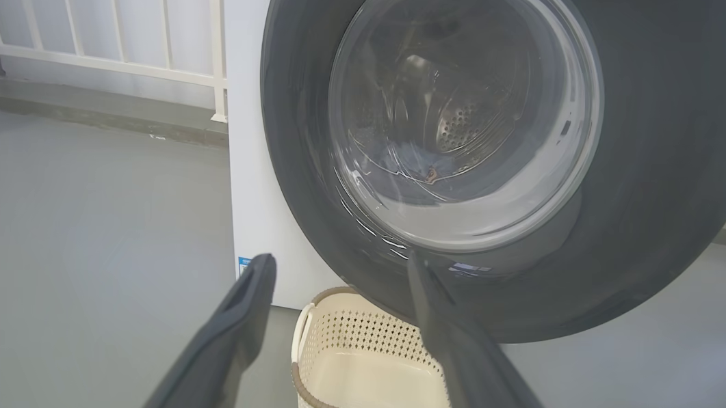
the basket at <371, 373> vs the point at <24, 196> closest:
basket at <371, 373>
estimated 3D distance, the basket at <371, 373> to the point at <189, 121> (inches):
42.4
the point at <683, 334> range from camera (inches):
32.2
distance from camera to the point at <11, 325> (inches):
21.1
depth at the point at <189, 121> (inches):
47.4
direct distance the point at <1, 294>–the point at <189, 199> (inches):
17.4
